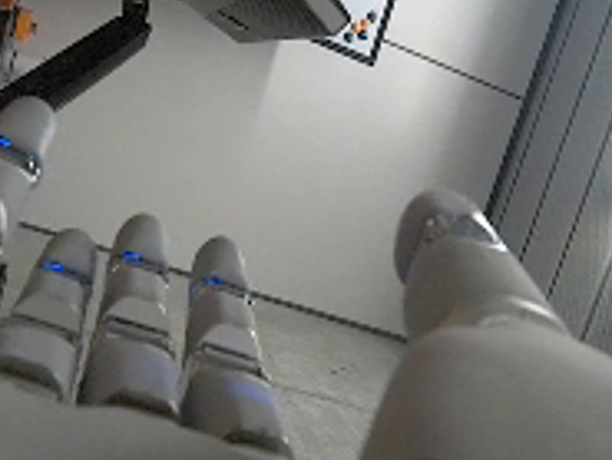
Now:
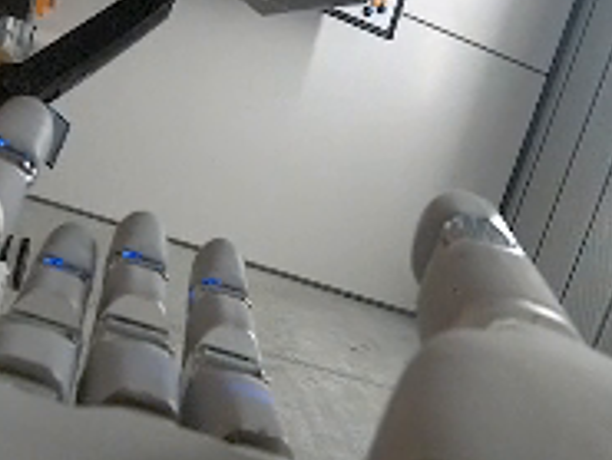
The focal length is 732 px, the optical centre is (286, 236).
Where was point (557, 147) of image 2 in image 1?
[534, 170]
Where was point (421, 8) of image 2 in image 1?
[401, 34]
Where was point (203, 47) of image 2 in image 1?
[182, 75]
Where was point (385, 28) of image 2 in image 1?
[367, 54]
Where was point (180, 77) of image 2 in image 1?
[161, 101]
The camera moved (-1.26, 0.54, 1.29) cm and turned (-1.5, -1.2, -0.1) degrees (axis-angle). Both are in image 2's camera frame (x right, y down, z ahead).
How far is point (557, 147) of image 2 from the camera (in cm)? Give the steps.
In image 1: (534, 170)
Lens distortion: small, but non-square pixels can throw off triangulation
Depth ≈ 233.4 cm
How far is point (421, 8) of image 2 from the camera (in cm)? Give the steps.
In image 1: (401, 34)
Lens distortion: small, but non-square pixels can throw off triangulation
Depth ≈ 232.0 cm
